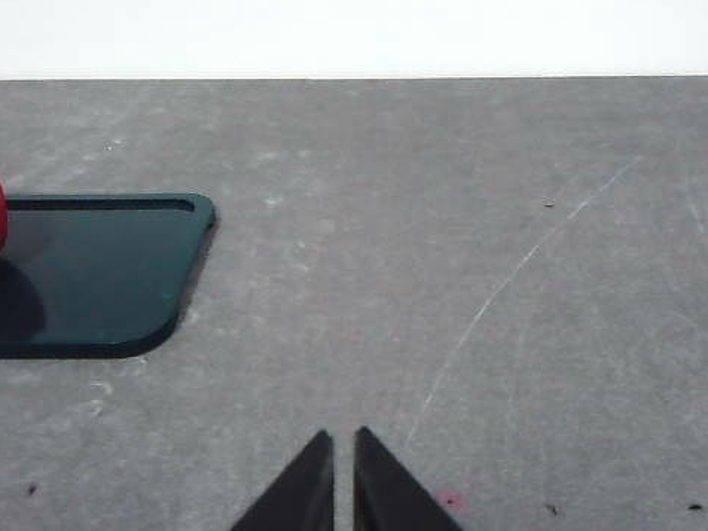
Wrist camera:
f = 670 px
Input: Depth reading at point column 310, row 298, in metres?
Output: 0.361
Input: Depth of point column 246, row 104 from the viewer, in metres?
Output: 0.626
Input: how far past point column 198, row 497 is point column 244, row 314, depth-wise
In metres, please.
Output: 0.099
